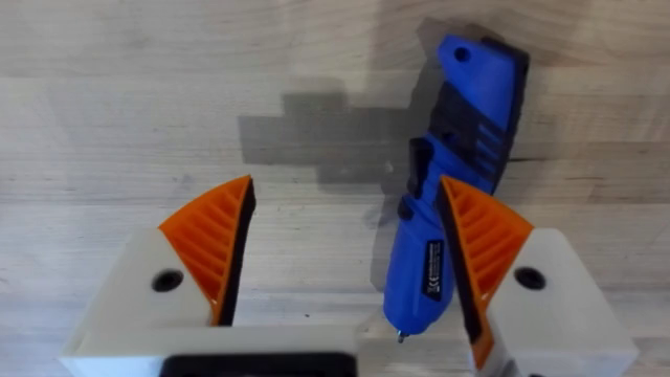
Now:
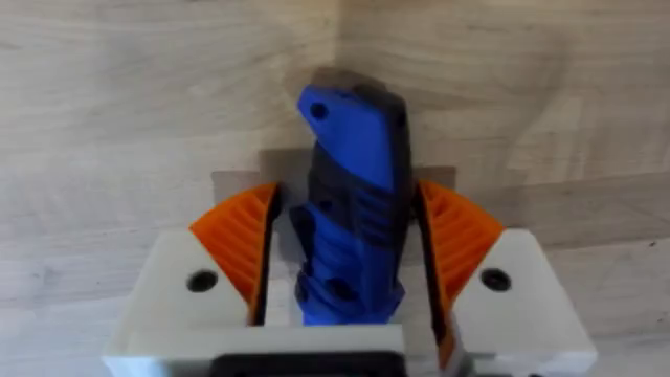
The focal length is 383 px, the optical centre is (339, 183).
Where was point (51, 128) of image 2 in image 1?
[216, 54]
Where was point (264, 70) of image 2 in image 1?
[404, 18]
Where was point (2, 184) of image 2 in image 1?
[165, 100]
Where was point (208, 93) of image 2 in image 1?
[353, 35]
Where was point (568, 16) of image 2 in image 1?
out of view
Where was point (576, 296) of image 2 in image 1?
[629, 249]
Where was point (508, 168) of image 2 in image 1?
[595, 124]
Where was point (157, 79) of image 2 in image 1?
[313, 18]
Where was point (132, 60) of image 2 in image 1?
[296, 0]
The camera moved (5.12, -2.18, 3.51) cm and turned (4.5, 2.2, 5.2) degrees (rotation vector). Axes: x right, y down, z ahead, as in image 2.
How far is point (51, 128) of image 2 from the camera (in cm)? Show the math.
Same point in image 1: (216, 54)
Lens distortion: small
Corrected for the turn = (216, 54) rotated by (-4.5, -2.2, -5.2) degrees = (193, 97)
Parallax in x = 193 - 51 = 142 px
Pixels from centre = 193 - 339 = -146 px
Depth = (focal length * move right - pixels from centre * move ahead) / parallax = (383 * 5.12 - (-146) * 3.51) / 142 = (1960.96 - (-512.46)) / 142 = 2473.42 / 142 = 17.4 cm
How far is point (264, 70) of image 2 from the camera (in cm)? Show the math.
Same point in image 1: (404, 18)
Lens distortion: small
Corrected for the turn = (404, 18) rotated by (-4.5, -2.2, -5.2) degrees = (374, 49)
Parallax in x = 374 - 264 = 110 px
Pixels from centre = 374 - 339 = 35 px
Depth = (focal length * move right - pixels from centre * move ahead) / parallax = (383 * 5.12 - 35 * 3.51) / 110 = (1960.96 - 122.85) / 110 = 1838.11 / 110 = 16.7 cm
